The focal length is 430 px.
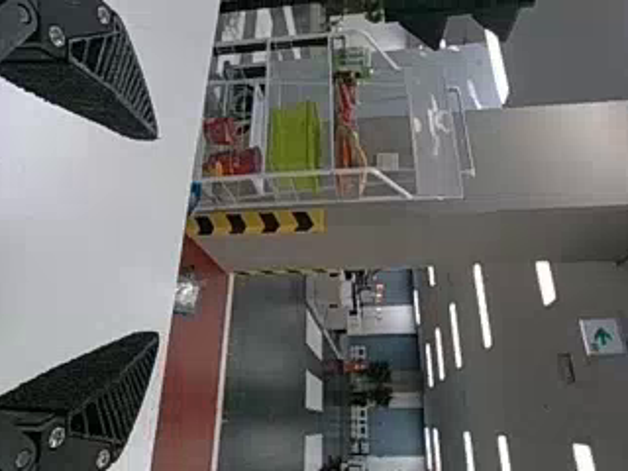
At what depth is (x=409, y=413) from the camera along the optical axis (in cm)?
1004.5

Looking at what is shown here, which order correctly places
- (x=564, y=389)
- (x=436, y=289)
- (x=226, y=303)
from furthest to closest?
(x=436, y=289)
(x=564, y=389)
(x=226, y=303)

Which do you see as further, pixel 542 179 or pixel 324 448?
pixel 324 448

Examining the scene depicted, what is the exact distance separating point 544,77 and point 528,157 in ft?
6.884

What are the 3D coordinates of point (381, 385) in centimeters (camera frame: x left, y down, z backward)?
(-166.4, 368.5, -1041.3)

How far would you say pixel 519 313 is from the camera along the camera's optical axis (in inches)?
190.61

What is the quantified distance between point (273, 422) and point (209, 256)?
2.164 metres

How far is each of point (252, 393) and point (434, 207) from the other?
227.0 centimetres

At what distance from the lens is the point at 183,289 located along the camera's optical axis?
2145 mm

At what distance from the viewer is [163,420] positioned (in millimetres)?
2222

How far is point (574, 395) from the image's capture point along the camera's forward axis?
3560 millimetres

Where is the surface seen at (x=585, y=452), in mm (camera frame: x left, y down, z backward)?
(-2198, 1755, -3375)

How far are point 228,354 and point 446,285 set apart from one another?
20.741 feet

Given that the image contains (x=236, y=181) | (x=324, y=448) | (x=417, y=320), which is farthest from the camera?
(x=417, y=320)

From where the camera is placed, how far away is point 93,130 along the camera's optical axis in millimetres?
388

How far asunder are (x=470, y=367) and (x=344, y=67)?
6674 millimetres

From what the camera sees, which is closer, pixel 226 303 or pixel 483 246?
pixel 483 246

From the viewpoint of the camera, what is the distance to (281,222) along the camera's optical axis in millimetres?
2407

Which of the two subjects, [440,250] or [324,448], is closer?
[440,250]

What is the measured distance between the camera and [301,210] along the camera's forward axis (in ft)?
7.788

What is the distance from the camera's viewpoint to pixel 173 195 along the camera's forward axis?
1.780 ft

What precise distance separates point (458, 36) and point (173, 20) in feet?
17.520

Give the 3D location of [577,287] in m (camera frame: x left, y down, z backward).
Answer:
(-2.164, 0.427, -3.427)
